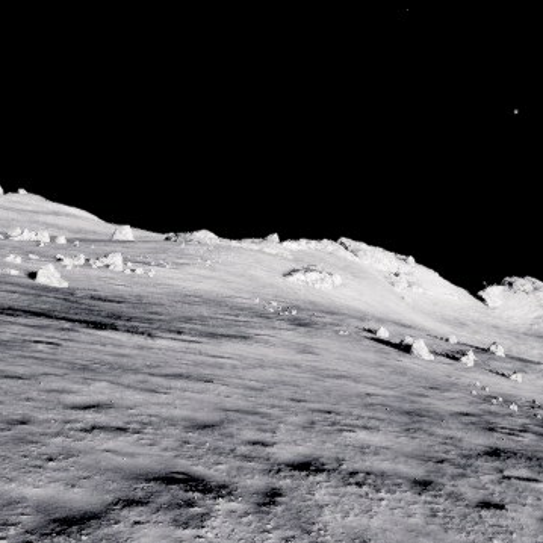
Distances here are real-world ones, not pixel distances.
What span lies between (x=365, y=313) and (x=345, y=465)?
56191 mm

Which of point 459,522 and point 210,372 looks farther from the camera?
point 210,372

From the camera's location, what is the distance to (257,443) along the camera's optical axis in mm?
8424

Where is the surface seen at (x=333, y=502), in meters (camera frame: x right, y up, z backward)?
(0.90, -3.37, -6.52)

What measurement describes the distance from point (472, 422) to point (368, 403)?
10.9 ft

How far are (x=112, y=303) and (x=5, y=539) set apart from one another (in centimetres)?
2361

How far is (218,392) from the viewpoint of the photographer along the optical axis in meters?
11.7

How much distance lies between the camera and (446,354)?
122 feet

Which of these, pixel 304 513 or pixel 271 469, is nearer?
pixel 304 513

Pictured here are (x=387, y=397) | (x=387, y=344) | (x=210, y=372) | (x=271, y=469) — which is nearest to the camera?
(x=271, y=469)

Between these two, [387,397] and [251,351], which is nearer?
[387,397]

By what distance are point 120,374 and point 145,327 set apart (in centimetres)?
913

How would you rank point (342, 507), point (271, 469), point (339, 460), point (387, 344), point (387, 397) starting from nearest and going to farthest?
point (342, 507), point (271, 469), point (339, 460), point (387, 397), point (387, 344)

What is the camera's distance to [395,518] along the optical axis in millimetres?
6395

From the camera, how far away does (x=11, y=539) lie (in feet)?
14.4

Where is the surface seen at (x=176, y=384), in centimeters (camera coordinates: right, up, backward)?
(-233, -287, -1166)

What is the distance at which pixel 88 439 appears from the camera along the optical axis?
7.21 m

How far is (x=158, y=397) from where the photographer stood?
10.3 m

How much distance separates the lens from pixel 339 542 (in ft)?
17.8

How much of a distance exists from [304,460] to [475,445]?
5.60 m

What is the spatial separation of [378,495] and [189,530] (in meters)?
3.35

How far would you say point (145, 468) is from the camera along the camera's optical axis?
6.54 m

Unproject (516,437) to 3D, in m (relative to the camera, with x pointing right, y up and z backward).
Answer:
(7.03, -4.82, -13.04)
